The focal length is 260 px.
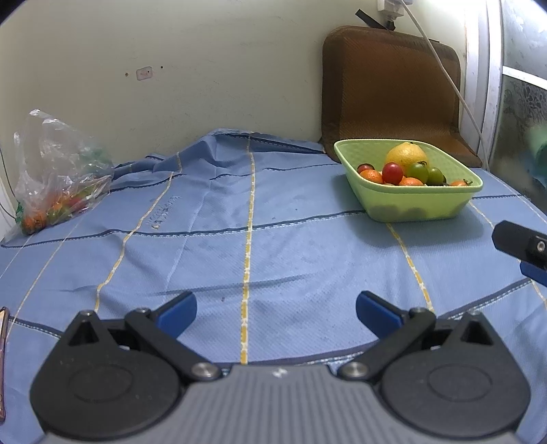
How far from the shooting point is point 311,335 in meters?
0.17

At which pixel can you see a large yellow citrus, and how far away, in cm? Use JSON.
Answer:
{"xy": [406, 155], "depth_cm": 28.9}

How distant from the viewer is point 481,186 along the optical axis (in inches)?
8.84

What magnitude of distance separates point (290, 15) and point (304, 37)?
53mm

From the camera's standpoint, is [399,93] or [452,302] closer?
[452,302]

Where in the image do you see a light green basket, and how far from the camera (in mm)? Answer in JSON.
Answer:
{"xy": [420, 204], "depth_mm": 242}

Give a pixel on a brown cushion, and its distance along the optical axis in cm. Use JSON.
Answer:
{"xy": [392, 89], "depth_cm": 43.0}

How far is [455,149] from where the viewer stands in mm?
446

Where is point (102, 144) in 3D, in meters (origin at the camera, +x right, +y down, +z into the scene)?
(-0.389, -0.199, 0.434)

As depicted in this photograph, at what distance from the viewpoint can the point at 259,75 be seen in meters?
0.42

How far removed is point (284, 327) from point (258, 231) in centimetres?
12.3

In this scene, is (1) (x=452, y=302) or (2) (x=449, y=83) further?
(2) (x=449, y=83)

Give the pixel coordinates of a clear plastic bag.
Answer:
(57, 174)

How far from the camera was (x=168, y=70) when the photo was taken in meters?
0.38

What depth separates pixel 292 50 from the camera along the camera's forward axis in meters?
0.39

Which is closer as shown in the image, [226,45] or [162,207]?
[162,207]

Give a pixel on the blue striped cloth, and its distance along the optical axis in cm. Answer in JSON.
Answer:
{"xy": [239, 239], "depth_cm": 26.8}

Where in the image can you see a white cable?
(447, 75)

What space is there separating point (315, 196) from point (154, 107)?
0.37m

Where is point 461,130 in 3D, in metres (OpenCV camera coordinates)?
(0.488, -0.279, 0.513)

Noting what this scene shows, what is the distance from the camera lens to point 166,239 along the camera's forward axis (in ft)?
0.90

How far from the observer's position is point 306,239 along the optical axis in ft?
0.85

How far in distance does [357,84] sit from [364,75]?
0.03 metres
